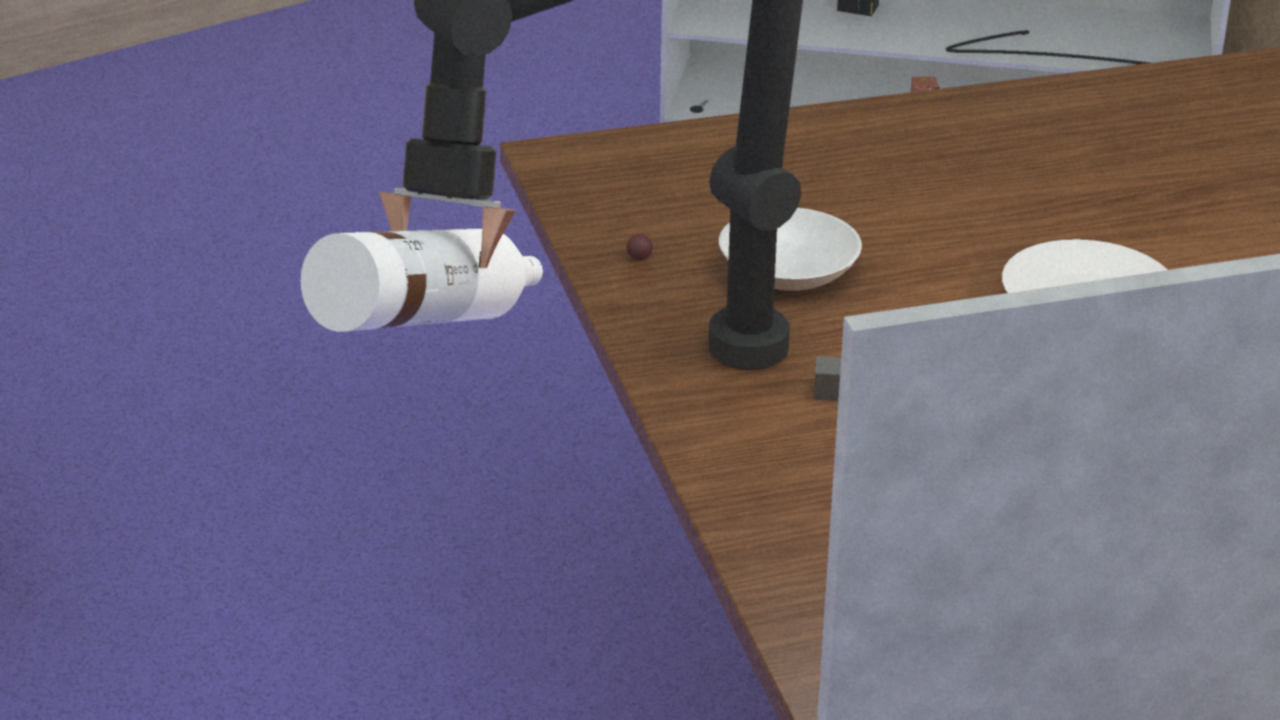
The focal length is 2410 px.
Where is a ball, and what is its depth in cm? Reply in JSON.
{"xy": [639, 246], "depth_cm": 271.2}
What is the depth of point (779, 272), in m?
2.704
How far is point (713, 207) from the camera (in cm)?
283.6
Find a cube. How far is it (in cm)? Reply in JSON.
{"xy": [827, 378], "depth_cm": 248.0}
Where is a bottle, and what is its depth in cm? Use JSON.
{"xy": [411, 279], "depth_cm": 217.2}
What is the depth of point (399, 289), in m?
2.158
